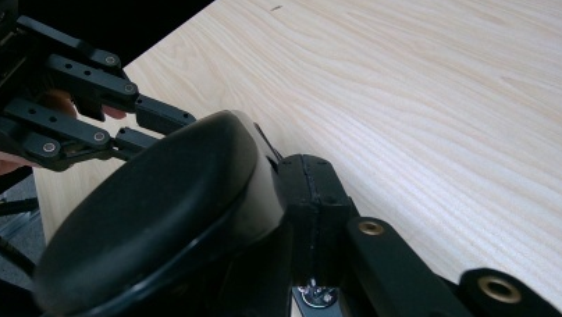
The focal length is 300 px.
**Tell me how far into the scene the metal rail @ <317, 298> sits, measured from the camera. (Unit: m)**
approx. 0.198 meters

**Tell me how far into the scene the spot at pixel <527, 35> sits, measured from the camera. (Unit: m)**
approx. 0.271 meters

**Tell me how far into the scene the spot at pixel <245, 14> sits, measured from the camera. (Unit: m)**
approx. 0.415 meters

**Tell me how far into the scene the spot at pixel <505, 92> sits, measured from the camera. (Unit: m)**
approx. 0.250 meters

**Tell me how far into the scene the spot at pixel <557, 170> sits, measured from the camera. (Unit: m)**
approx. 0.211 meters

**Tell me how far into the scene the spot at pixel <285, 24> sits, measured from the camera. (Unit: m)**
approx. 0.379 meters

